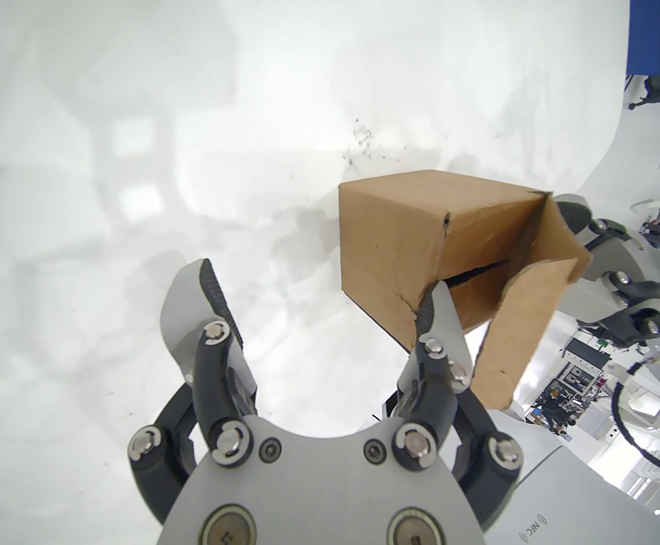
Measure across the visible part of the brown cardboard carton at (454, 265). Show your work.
Physical size ≈ 12.2 cm
Edges: (339, 201), (549, 319)
Apparent size = sqrt((549 - 339)^2 + (319 - 201)^2) = 241 px
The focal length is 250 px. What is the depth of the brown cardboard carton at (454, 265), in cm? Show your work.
Distance from the camera = focal length * physical size / apparent size = 250 * 12.2 / 241 = 12.7 cm
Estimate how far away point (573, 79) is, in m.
0.217
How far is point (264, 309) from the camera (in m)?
0.168
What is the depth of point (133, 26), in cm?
7.7
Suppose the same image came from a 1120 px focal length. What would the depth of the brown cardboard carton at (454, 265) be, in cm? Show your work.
Distance from the camera = focal length * physical size / apparent size = 1120 * 12.2 / 241 = 56.7 cm
